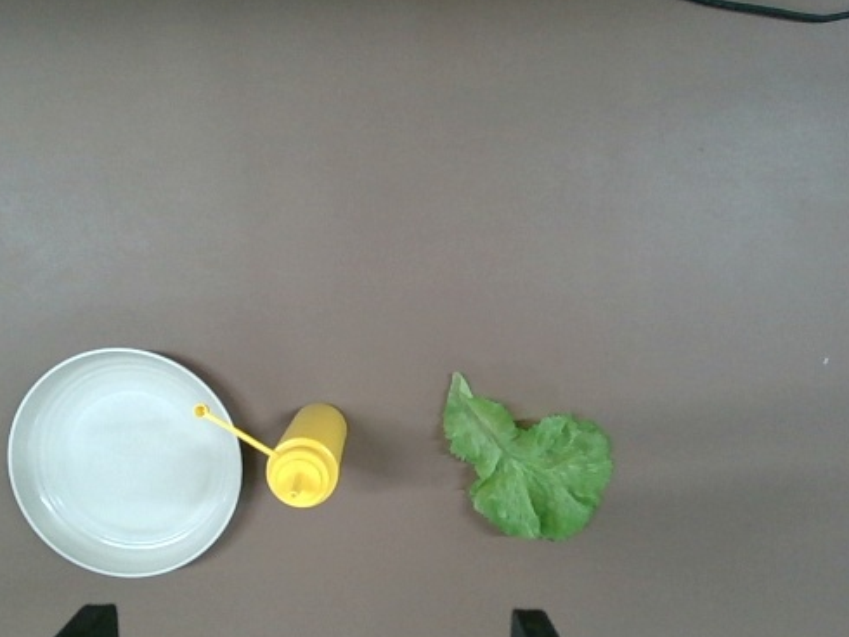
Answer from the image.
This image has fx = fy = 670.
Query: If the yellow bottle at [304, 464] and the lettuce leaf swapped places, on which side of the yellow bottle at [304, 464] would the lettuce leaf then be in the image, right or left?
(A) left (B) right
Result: A
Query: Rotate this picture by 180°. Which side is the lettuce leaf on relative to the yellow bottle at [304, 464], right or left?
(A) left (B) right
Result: A
